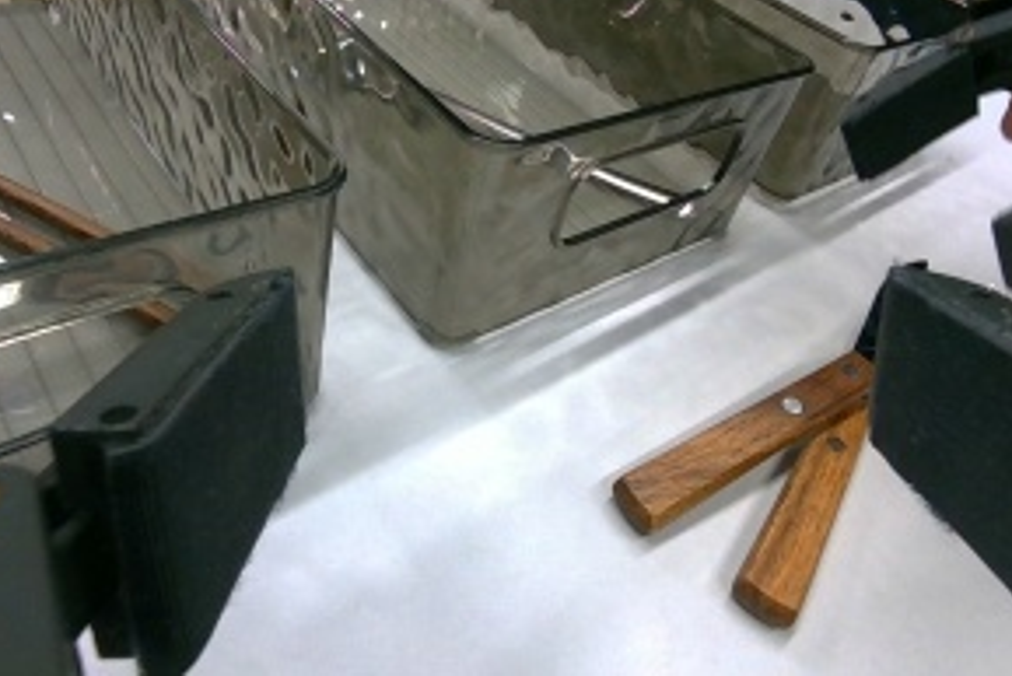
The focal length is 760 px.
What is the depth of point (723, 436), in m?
0.214
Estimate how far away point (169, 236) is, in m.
0.138
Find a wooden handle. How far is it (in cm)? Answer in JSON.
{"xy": [772, 579], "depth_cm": 18.7}
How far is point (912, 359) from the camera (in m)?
0.088
